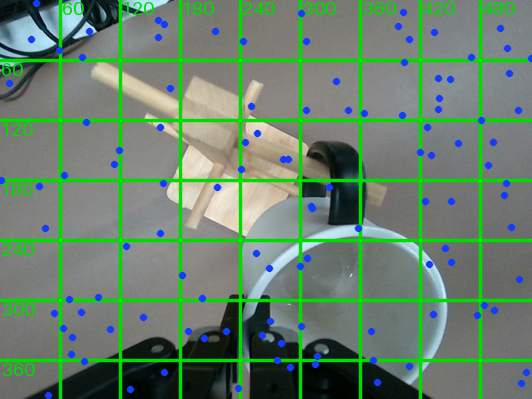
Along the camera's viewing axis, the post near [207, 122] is 14 cm out.
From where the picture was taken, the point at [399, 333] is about 18 cm away.
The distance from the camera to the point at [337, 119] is 48 cm.
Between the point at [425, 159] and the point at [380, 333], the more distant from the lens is the point at [425, 159].
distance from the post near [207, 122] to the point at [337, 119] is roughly 38 cm
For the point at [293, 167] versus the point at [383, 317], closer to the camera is the point at [293, 167].
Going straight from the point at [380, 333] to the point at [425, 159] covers 38 cm.
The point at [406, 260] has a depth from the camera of 17 cm.
